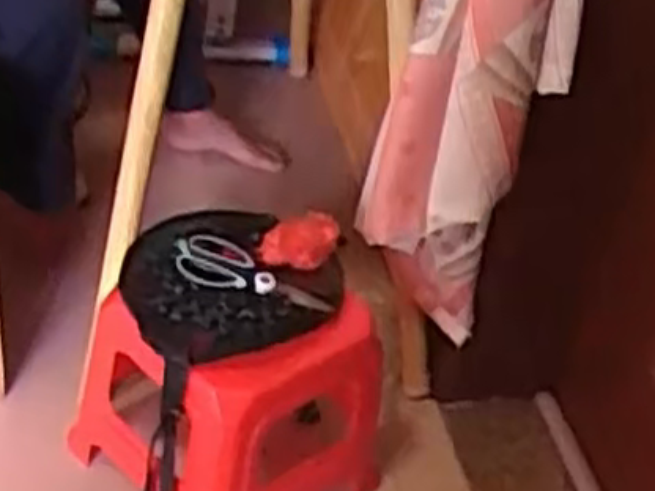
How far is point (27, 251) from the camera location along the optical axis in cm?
159.4

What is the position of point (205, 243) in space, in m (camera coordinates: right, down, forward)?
(-0.148, -0.003, 1.357)

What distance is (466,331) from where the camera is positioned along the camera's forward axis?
4.940ft

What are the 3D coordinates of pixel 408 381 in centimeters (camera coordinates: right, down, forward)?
(12.1, 20.4, 167.9)

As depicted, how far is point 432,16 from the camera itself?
4.231 ft

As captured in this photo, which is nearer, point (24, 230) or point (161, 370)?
point (161, 370)

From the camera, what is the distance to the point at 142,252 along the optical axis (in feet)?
4.406

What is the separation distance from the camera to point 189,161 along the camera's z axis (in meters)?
2.145

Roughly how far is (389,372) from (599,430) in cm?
32.0

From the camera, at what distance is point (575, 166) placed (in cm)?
133.4

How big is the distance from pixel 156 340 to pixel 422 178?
375mm

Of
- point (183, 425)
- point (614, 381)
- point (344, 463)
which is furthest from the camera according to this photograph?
point (614, 381)

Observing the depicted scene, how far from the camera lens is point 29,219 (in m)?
1.603

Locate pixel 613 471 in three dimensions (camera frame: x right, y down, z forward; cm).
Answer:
(41.6, 33.0, 164.0)

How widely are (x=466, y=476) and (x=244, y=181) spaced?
2.615 ft

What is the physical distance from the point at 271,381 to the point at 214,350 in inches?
3.24

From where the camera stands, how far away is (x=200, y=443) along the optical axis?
124.2 centimetres

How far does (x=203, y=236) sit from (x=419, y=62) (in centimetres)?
32.8

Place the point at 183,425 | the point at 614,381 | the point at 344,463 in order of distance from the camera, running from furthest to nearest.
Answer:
the point at 614,381 > the point at 344,463 > the point at 183,425

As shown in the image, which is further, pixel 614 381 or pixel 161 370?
pixel 614 381

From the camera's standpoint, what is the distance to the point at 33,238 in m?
1.587

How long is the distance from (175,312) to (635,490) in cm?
77.6

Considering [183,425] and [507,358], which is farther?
[507,358]
